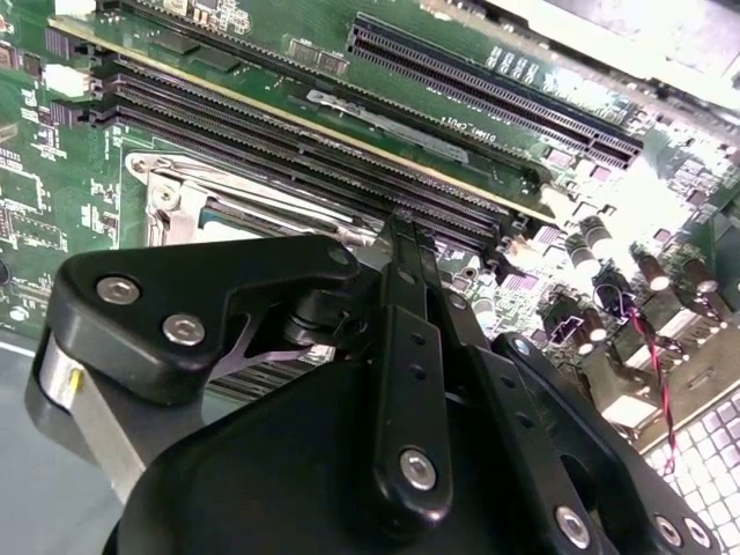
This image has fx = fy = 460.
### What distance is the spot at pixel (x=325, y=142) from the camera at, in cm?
About 14.7 cm.

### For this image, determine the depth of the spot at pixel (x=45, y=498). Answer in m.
About 0.186 m.

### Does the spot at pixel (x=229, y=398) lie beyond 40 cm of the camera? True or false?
False.

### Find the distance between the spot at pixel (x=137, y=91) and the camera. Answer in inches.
About 5.6 in.

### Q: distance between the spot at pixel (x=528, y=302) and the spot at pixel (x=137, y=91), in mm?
About 156 mm.

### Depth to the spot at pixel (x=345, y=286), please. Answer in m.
About 0.109 m.

